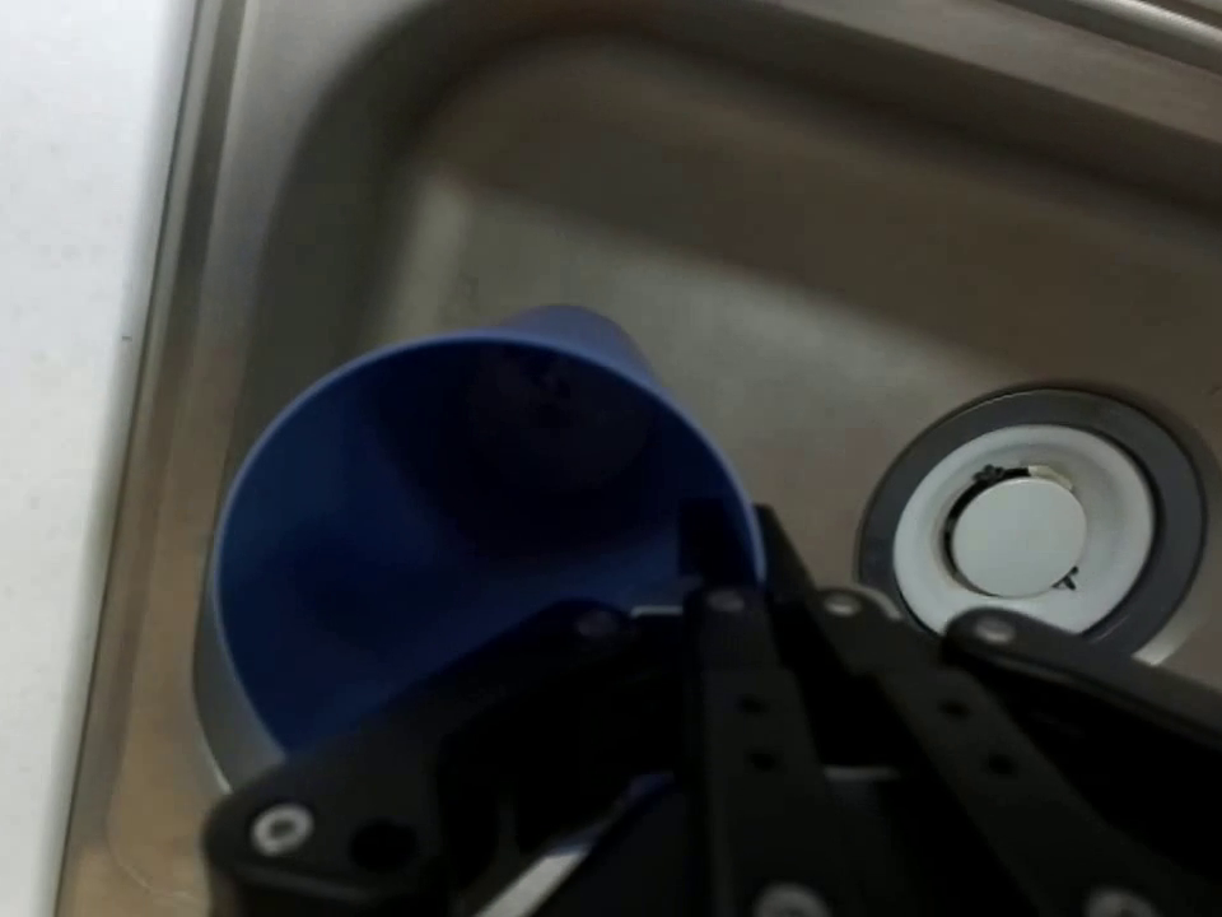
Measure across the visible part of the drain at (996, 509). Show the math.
Real span ≈ 18.8 cm
Edge pixels: (874, 497), (1205, 530)
Apparent span = √((1205 - 874)² + (530 - 497)²) = 333 px
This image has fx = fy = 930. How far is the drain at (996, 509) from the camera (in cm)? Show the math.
Distance = focal length × real span / apparent span = 930 × 18.8 / 333 = 52.5 cm
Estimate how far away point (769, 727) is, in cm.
9.4
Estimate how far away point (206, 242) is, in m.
0.290
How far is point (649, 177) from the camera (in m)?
0.444
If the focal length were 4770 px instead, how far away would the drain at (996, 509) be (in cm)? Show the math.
Distance = focal length × real span / apparent span = 4770 × 18.8 / 333 = 269.3 cm
